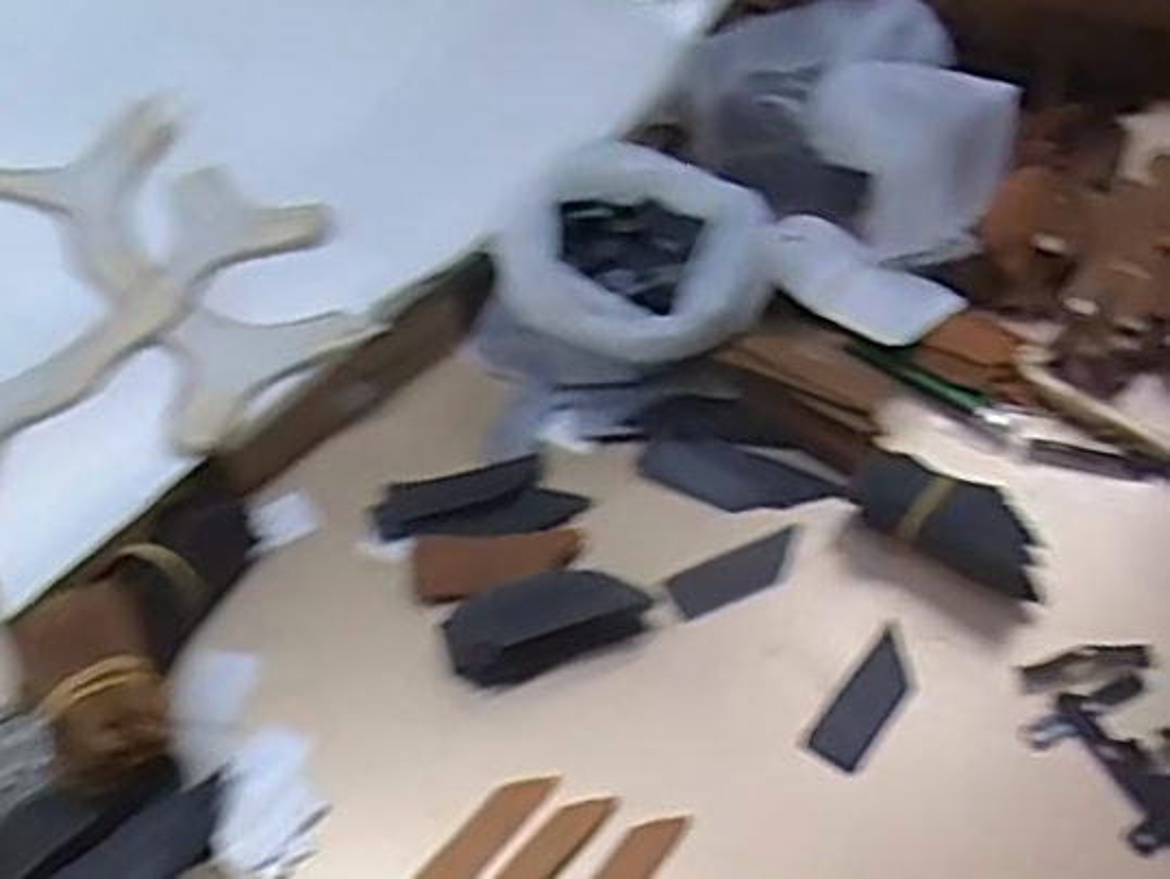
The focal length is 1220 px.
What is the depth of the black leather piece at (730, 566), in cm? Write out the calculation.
Edges: (665, 592), (794, 536)
Real size: about 5.9 cm
Size in the image = sqrt((794 - 665)^2 + (592 - 536)^2) = 141 px
Distance = focal length * real size / size in the image = 1220 * 5.9 / 141 = 51.0 cm
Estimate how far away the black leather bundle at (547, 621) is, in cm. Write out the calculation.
Edges: (449, 659), (647, 593)
Real size: about 8.2 cm
Size in the image = sqrt((647 - 449)^2 + (659 - 593)^2) = 209 px
Distance = focal length * real size / size in the image = 1220 * 8.2 / 209 = 47.9 cm
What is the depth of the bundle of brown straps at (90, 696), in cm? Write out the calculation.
Edges: (59, 593), (126, 774)
Real size: about 6.9 cm
Size in the image = sqrt((126 - 59)^2 + (774 - 593)^2) = 193 px
Distance = focal length * real size / size in the image = 1220 * 6.9 / 193 = 43.6 cm
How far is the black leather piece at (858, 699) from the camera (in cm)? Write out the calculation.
Edges: (893, 626), (808, 749)
Real size: about 5.7 cm
Size in the image = sqrt((893 - 808)^2 + (749 - 626)^2) = 150 px
Distance = focal length * real size / size in the image = 1220 * 5.7 / 150 = 46.4 cm
